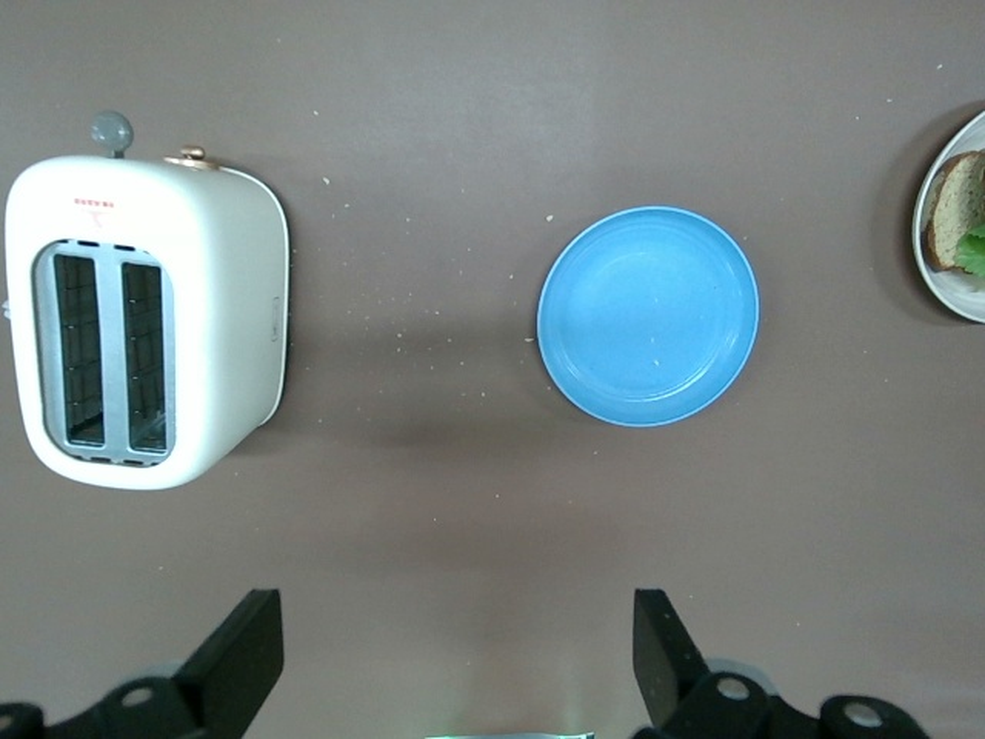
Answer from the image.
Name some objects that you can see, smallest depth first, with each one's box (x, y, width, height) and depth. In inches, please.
white toaster: [6, 115, 283, 375], 16.2 in
bread slice: [923, 151, 62, 120], 20.0 in
blue plate: [537, 206, 222, 220], 21.5 in

